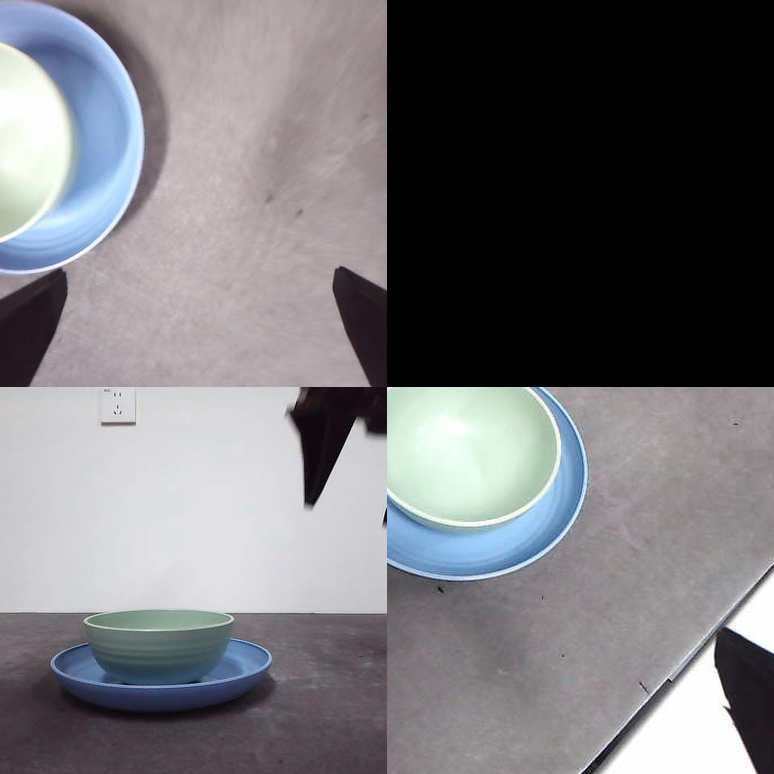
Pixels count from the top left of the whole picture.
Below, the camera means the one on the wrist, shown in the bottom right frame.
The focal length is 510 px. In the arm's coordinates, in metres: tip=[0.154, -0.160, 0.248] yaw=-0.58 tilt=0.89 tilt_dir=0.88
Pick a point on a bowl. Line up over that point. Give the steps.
Bowl: at (462, 439)
Where the gripper would land: (487, 753)
Error right in the image ≈ -0.030 m
Error up in the image ≈ 0.232 m
Image right, in the arm's axes = (cos(yaw), sin(yaw)) = (cos(-0.58), sin(-0.58)) = (0.836, -0.548)
Image up, in the arm's axes = (-sin(yaw), cos(yaw)) = (0.548, 0.836)
Move = error right * image right + error up * image up = -0.030 * (0.836, -0.548) + 0.232 * (0.548, 0.836) = (0.102, 0.210) m
New position = tip + move = (0.154, -0.160) + (0.102, 0.210) = (0.256, 0.050) m
Length of the move = sqrt(0.102^2 + 0.210^2) = 0.233 m
Lined up to begin with (within 0.02 m)? 0.233 >= 0.02, so no
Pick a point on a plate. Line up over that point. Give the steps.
Plate: at (466, 555)
Where the gripper would land: (487, 753)
Error right in the image ≈ -0.021 m
Error up in the image ≈ 0.130 m
Image right, in the arm's axes = (cos(yaw), sin(yaw)) = (cos(-0.58), sin(-0.58)) = (0.836, -0.548)
Image up, in the arm's axes = (-sin(yaw), cos(yaw)) = (0.548, 0.836)
Move = error right * image right + error up * image up = -0.021 * (0.836, -0.548) + 0.130 * (0.548, 0.836) = (0.054, 0.120) m
New position = tip + move = (0.154, -0.160) + (0.054, 0.120) = (0.208, -0.040) m
Length of the move = sqrt(0.054^2 + 0.120^2) = 0.132 m
Lined up to begin with (within 0.02 m)? 0.132 >= 0.02, so no
